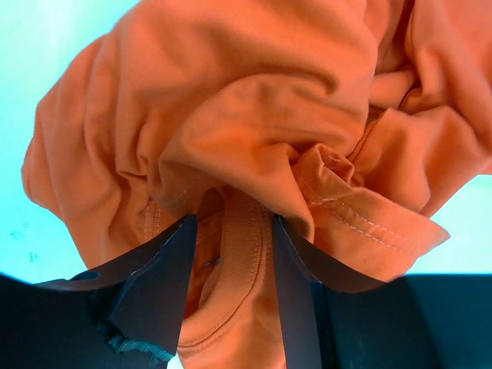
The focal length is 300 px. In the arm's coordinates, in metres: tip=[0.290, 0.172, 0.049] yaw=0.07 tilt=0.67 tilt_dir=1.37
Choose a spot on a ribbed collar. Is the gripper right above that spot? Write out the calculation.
Ribbed collar: at (244, 231)
Going straight down, the gripper lands at: (233, 222)
Error right in the image ≈ 0.005 m
Error up in the image ≈ -0.002 m
Image right, in the arm's axes = (cos(yaw), sin(yaw)) = (cos(0.07), sin(0.07)) = (0.998, 0.070)
Image up, in the arm's axes = (-sin(yaw), cos(yaw)) = (-0.070, 0.998)
Move = error right × image right + error up × image up = 0.005 × (0.998, 0.070) + (-0.002) × (-0.070, 0.998) = (0.005, -0.002) m
Target = tip + move = (0.290, 0.172) + (0.005, -0.002) = (0.295, 0.170) m
Length of the move = √(0.005² + (-0.002)²) = 0.005 m
Lined up (within 0.02 m)? 0.005 < 0.02, so yes
